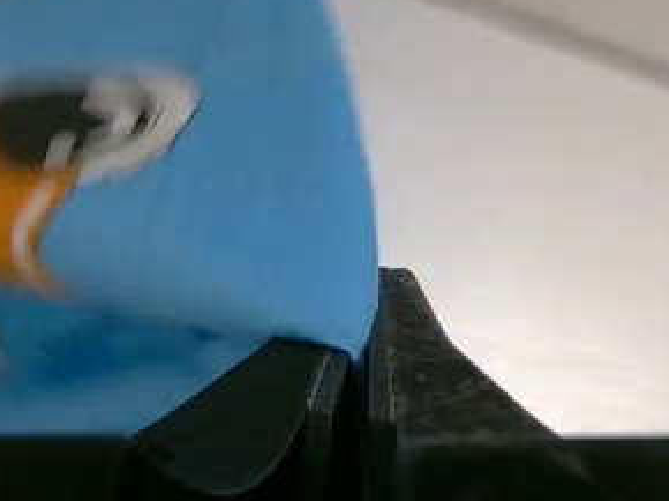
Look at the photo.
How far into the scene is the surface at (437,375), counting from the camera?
Estimated at 9.5 cm.
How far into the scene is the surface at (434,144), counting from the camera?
Estimated at 39.9 cm.
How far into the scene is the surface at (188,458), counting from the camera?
Estimated at 7.4 cm.
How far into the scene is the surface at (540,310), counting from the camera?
Estimated at 39.5 cm.
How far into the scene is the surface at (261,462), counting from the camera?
Estimated at 7.3 cm.
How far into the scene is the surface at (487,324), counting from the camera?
Estimated at 38.9 cm.
